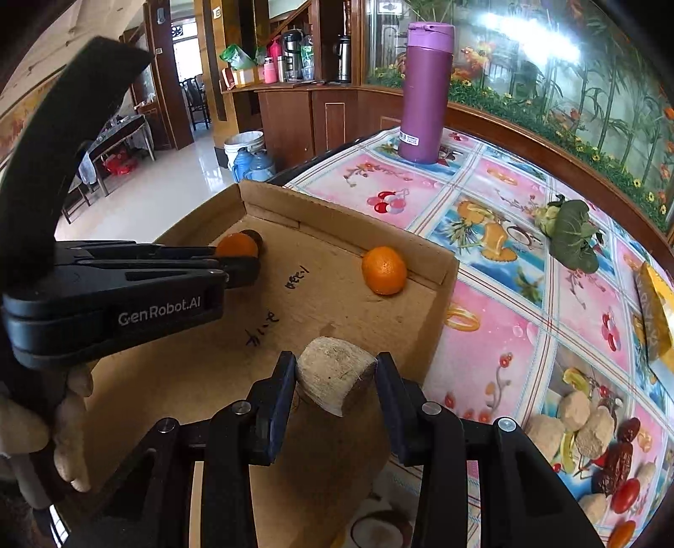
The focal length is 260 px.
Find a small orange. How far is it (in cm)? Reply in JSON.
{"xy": [384, 271], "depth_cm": 16.1}
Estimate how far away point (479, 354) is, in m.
0.15
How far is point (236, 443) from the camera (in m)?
0.06
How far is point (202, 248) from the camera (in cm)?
15.9
